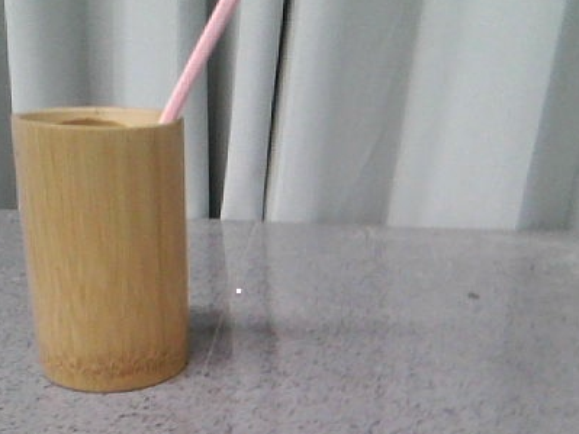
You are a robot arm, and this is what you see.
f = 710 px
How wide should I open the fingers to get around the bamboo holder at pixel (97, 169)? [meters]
The breadth of the bamboo holder at pixel (97, 169) is about 0.075 m.

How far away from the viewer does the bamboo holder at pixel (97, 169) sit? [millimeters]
The distance from the camera to the bamboo holder at pixel (97, 169) is 309 mm.

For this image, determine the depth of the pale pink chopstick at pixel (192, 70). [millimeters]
In camera coordinates, the pale pink chopstick at pixel (192, 70) has a depth of 327 mm.

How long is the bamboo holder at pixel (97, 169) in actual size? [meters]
At full length, the bamboo holder at pixel (97, 169) measures close to 0.149 m.

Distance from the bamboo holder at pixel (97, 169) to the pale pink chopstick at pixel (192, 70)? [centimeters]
The distance separating the pale pink chopstick at pixel (192, 70) and the bamboo holder at pixel (97, 169) is roughly 6.5 cm.

